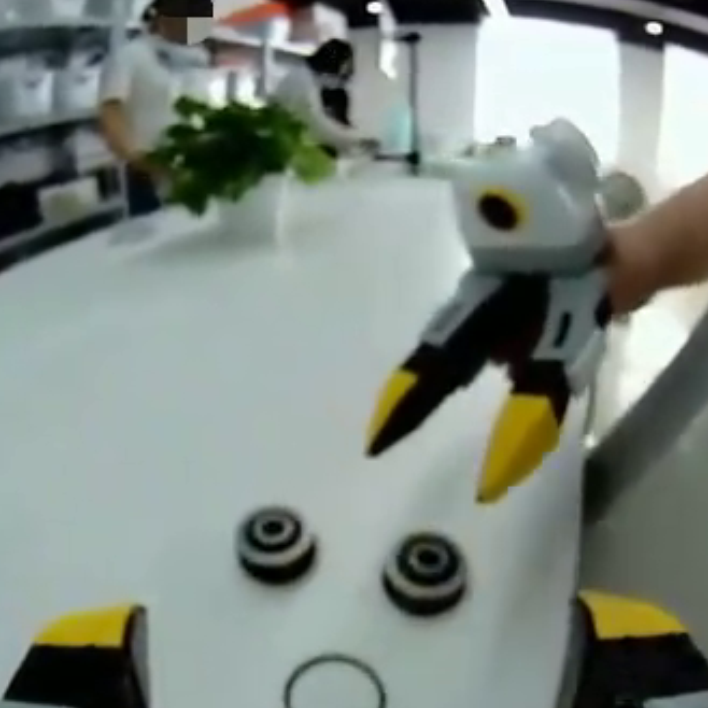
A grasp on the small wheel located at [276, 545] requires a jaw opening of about 4.0 centimetres.
